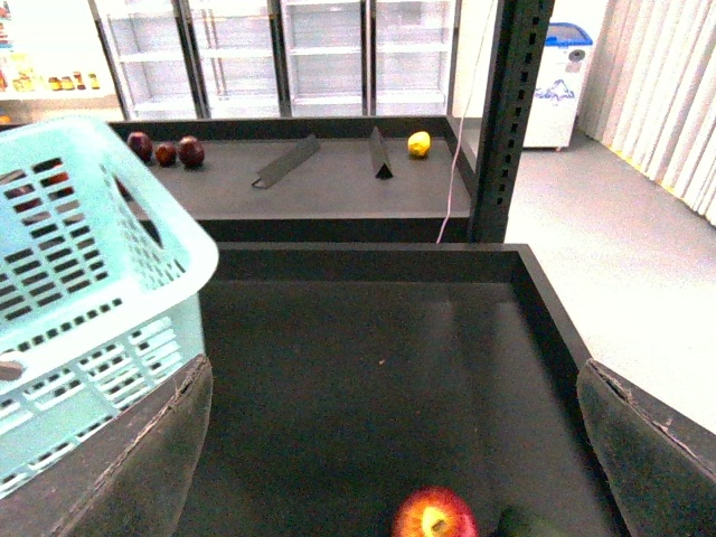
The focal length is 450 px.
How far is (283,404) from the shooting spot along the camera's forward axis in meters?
0.588

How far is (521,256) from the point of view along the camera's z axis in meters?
0.757

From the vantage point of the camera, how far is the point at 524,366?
643 millimetres

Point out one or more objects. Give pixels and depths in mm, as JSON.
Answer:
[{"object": "black post", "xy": [509, 111], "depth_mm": 671}, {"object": "yellow fruit", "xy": [417, 144], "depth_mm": 1314}, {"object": "apple", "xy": [434, 517], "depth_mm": 401}]

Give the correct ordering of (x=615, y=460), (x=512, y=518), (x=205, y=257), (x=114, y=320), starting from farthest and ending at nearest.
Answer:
(x=512, y=518), (x=205, y=257), (x=114, y=320), (x=615, y=460)

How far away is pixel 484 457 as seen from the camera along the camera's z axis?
0.522 meters

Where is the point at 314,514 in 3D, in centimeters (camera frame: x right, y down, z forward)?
(-4.6, 25.4, 46.7)

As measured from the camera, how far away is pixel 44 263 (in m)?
0.432

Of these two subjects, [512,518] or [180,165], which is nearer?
[512,518]

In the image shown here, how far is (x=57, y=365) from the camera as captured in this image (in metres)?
0.219

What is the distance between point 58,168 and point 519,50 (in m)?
0.590

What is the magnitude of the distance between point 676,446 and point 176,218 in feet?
1.029

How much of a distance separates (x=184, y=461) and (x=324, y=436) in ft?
1.613

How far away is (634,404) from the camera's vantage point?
0.081 metres

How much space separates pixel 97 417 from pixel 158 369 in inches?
1.77

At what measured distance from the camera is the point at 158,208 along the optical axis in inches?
12.90

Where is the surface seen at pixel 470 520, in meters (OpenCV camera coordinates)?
(0.102, 0.224, 0.401)

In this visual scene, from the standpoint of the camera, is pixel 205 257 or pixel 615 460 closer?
pixel 615 460
